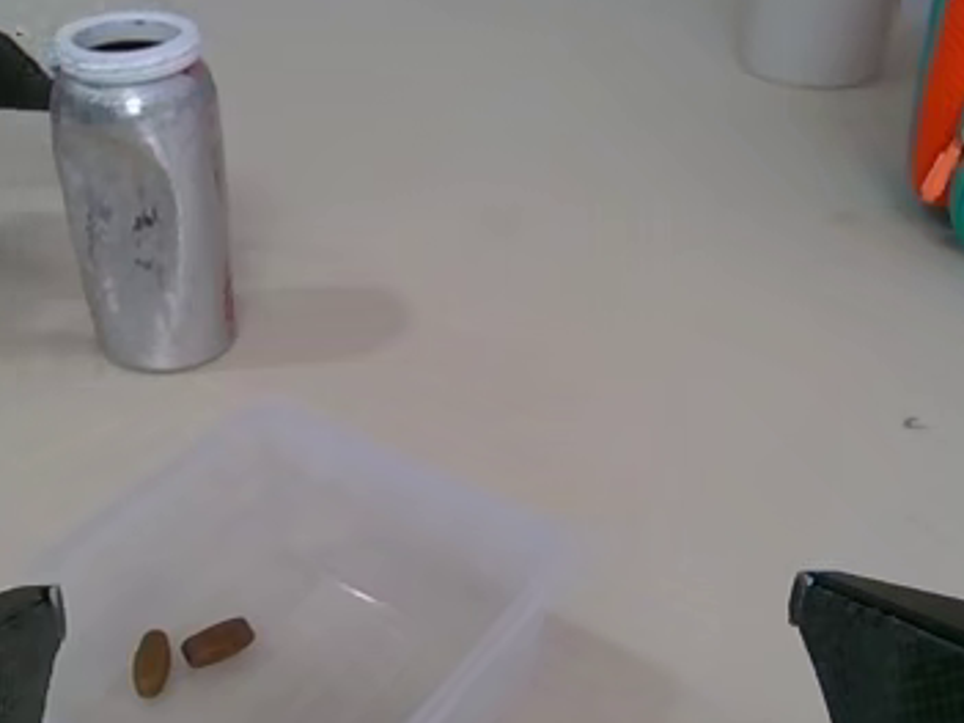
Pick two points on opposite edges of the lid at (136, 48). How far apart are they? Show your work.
Physical size ≈ 4.5 cm
Opposite edges: (53, 48), (199, 48)
Size in pixels = 199 - 53 = 146 px
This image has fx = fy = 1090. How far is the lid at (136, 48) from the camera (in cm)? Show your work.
Distance from the camera = focal length × physical size / size in pixels = 1090 × 4.5 / 146 = 33.6 cm
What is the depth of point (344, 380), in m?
0.40
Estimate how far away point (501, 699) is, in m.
0.29
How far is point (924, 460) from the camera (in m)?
0.37
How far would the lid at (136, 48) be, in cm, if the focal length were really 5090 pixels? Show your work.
Distance from the camera = focal length × physical size / size in pixels = 5090 × 4.5 / 146 = 156.9 cm
